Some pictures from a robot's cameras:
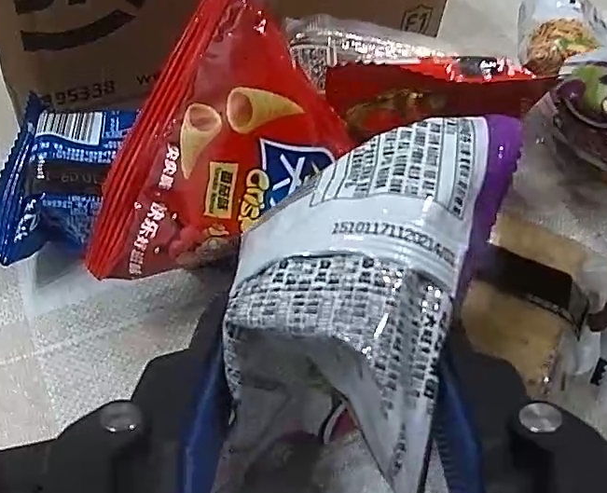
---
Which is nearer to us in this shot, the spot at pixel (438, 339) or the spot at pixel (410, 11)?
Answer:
spot at pixel (438, 339)
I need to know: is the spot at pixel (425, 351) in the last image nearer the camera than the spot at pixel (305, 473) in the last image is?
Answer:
Yep.
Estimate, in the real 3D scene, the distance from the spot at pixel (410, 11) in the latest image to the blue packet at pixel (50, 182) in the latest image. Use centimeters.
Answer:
20.5
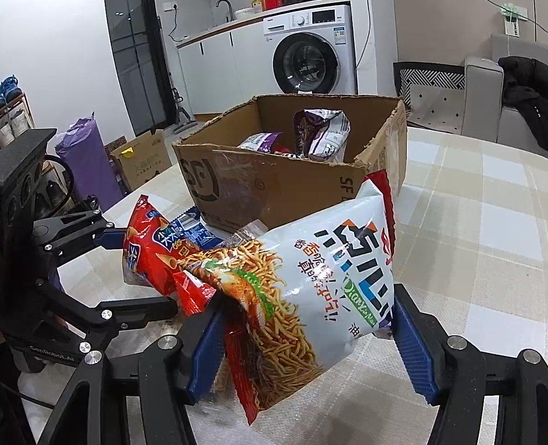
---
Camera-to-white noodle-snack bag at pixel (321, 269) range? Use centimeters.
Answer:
8.8
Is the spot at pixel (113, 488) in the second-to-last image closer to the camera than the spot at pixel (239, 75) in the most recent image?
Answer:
Yep.
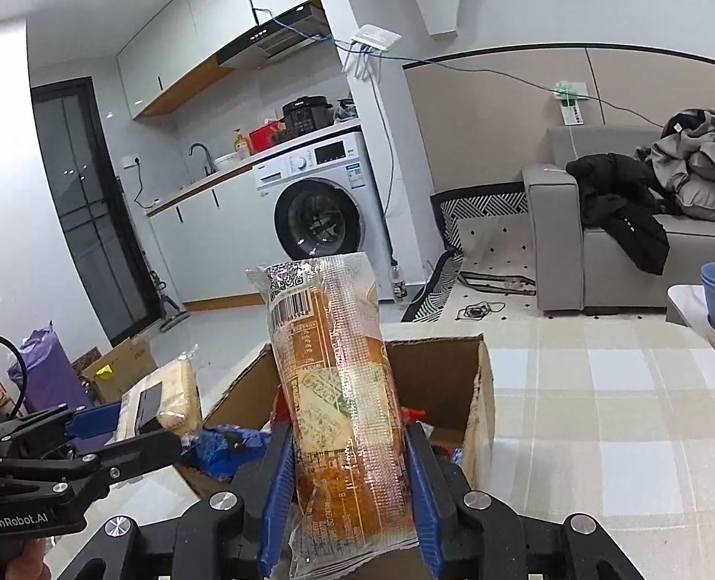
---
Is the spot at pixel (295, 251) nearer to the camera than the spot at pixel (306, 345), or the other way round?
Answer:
spot at pixel (306, 345)
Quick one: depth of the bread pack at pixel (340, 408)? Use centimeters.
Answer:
10.9
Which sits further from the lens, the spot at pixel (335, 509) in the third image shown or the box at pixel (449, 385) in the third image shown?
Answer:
box at pixel (449, 385) in the third image shown
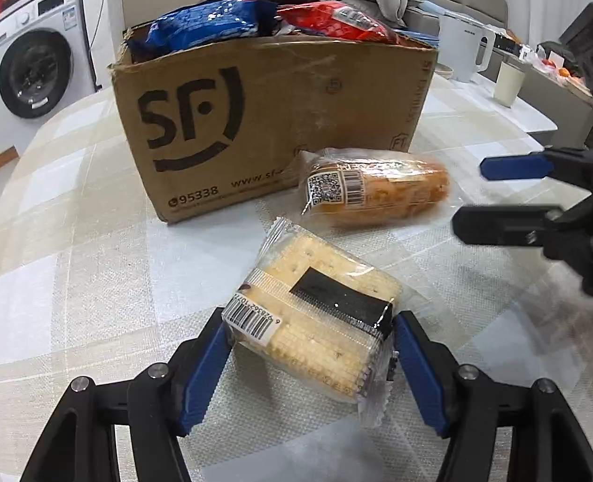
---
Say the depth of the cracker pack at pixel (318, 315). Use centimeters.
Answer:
11.2
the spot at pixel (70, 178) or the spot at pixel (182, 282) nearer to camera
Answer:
spot at pixel (182, 282)
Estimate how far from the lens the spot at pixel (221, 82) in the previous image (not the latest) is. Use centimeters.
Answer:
241.0
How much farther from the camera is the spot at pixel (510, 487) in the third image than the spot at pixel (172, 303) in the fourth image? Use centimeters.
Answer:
7.2
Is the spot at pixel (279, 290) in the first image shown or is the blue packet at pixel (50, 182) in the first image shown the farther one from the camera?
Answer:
blue packet at pixel (50, 182) in the first image shown
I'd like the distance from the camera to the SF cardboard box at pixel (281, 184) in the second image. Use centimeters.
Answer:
21.4
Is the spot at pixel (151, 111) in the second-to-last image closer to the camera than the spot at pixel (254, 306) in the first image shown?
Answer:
Nope.
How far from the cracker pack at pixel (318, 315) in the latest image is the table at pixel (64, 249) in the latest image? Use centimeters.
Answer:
22.5
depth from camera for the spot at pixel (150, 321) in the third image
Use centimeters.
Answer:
261.0
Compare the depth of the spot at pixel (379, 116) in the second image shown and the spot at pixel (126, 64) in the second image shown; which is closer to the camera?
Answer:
spot at pixel (379, 116) in the second image shown
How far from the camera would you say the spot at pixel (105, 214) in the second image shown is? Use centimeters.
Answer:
42.1
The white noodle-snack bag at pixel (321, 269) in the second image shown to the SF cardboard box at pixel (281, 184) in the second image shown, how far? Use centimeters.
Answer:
13.5
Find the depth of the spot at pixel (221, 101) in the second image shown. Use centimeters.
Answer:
247.2
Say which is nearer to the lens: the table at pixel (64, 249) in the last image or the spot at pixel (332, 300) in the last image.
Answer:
spot at pixel (332, 300) in the last image
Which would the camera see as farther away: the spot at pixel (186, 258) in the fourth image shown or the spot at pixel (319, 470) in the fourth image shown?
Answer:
spot at pixel (186, 258) in the fourth image shown
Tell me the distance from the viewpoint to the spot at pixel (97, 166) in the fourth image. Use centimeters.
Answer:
26.4
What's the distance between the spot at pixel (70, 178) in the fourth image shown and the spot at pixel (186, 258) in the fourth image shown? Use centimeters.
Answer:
20.9
